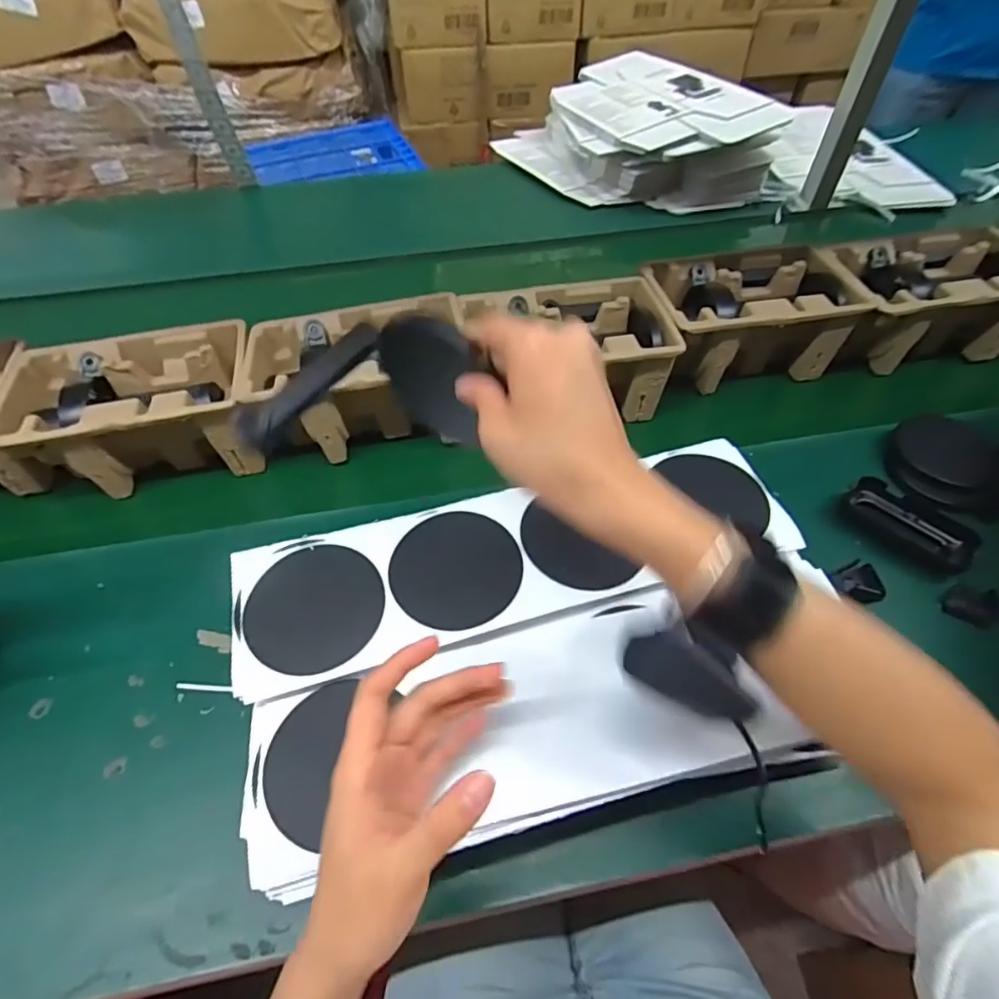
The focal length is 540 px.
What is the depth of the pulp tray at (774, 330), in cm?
64.8
